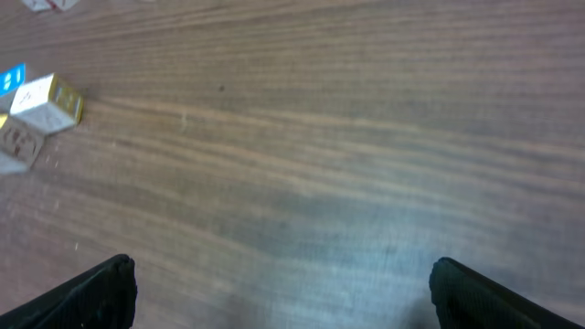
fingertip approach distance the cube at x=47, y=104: 5.7 in
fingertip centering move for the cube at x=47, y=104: left 7.1 in, up 0.8 in
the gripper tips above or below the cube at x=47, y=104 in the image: below
